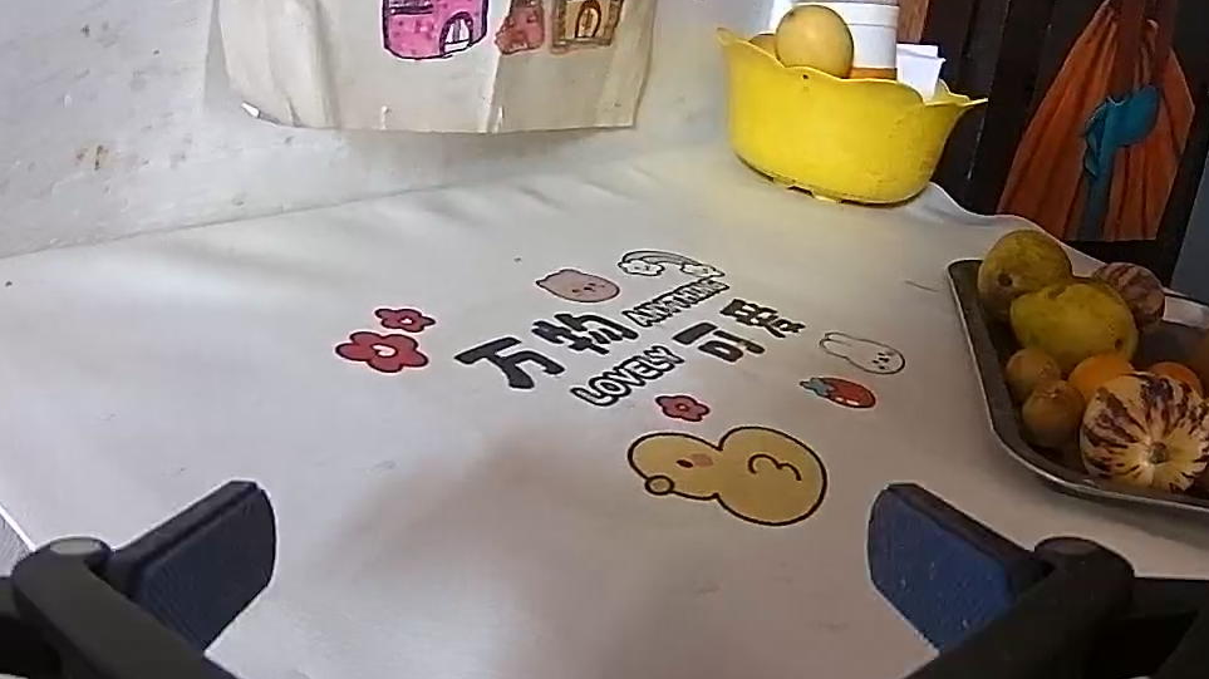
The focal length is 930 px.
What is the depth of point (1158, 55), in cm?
116.4
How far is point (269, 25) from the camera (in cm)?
38.0
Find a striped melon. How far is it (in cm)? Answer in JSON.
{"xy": [1144, 434], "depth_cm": 28.4}
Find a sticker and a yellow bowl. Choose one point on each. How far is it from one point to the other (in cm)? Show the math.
Sticker: at (761, 473), depth: about 28.7 cm
Yellow bowl: at (824, 134), depth: about 64.2 cm
Difference in the image plane: about 19.9 cm
Depth difference = 64.2 - 28.7 = 35.5 cm
Straight-line distance = sqrt(difference in the image plane^2 + depth difference^2) = sqrt(19.9^2 + 35.5^2) = 40.7 cm
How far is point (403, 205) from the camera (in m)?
0.47
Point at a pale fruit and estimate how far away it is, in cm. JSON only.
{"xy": [810, 38], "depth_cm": 61.0}
